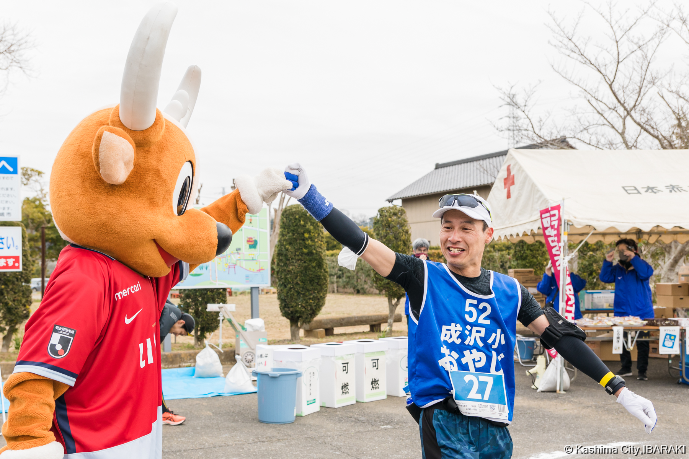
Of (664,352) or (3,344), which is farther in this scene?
(3,344)

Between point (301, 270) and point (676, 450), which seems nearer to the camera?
point (676, 450)

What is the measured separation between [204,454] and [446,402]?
327 cm

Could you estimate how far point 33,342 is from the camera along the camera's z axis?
1.88 meters

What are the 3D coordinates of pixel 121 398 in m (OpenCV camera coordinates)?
(-0.84, 0.64, 2.09)

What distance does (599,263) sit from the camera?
14.7 meters

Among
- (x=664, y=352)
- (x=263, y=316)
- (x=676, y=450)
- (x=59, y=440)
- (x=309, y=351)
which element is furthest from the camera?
(x=263, y=316)

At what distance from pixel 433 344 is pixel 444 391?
21 centimetres

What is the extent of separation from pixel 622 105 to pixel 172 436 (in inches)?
475

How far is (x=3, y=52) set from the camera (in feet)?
31.2

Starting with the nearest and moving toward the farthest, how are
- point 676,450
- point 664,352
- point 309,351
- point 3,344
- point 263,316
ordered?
point 676,450, point 309,351, point 664,352, point 3,344, point 263,316

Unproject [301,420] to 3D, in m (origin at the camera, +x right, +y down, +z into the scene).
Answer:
(-0.47, 2.11, 6.11)

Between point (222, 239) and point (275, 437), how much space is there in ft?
12.1

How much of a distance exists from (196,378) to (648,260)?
42.4ft

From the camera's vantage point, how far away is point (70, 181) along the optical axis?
2133 mm

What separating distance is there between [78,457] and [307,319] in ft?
31.0

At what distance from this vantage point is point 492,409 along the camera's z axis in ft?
8.07

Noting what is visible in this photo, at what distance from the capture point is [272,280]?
29828 mm

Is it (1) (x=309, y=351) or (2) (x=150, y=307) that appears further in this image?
(1) (x=309, y=351)

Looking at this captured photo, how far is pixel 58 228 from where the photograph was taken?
88.4 inches

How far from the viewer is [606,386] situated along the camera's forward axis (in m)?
2.65

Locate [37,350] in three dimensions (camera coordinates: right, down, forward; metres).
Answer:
(-1.04, 0.41, 1.87)

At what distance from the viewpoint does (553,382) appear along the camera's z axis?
746 centimetres
